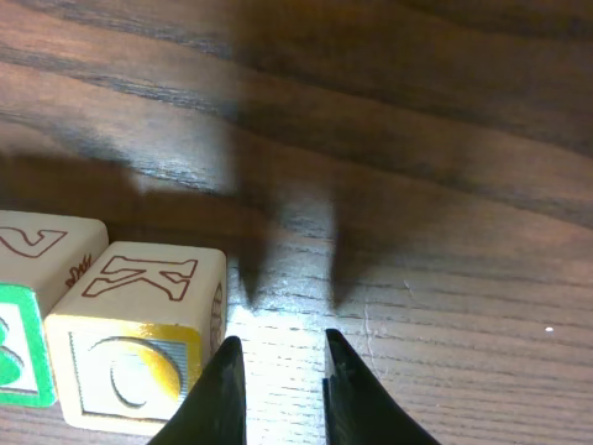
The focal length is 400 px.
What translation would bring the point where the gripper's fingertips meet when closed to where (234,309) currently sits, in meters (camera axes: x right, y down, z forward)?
(-0.011, -0.011, 0.012)

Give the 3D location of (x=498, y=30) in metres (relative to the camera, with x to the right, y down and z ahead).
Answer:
(0.039, -0.038, 0.080)

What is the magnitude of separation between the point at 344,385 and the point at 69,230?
69 millimetres

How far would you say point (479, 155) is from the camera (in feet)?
0.295

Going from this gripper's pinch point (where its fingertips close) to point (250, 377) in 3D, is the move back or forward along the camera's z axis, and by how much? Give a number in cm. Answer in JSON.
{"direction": "forward", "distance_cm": 2.1}

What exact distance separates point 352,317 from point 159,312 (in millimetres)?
52

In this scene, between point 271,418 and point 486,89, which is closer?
point 486,89

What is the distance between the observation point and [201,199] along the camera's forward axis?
0.308ft

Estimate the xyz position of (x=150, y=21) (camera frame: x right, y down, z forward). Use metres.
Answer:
(-0.030, -0.041, 0.079)

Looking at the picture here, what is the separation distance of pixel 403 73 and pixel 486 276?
0.176ft

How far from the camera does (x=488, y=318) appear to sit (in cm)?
10.7

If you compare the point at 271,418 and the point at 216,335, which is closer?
the point at 216,335

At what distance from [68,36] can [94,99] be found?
0.013 metres

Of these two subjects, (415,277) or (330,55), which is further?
(415,277)

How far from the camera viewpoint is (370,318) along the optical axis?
107 mm

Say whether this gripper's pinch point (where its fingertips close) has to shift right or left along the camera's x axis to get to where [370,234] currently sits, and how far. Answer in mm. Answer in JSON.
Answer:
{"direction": "right", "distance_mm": 23}

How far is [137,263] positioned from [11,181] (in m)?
0.038

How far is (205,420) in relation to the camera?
60 mm

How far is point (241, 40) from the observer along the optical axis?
80 mm

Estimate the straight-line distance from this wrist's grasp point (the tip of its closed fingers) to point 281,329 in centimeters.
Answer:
1.5

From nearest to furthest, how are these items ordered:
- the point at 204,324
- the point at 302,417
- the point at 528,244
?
the point at 204,324, the point at 528,244, the point at 302,417

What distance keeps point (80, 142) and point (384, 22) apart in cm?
7.0

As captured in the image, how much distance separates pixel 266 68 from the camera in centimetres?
8.3

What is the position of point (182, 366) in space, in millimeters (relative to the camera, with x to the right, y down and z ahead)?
(-22, 28, 76)

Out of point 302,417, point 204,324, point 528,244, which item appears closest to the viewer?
point 204,324

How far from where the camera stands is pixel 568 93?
3.34 inches

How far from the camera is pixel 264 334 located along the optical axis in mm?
110
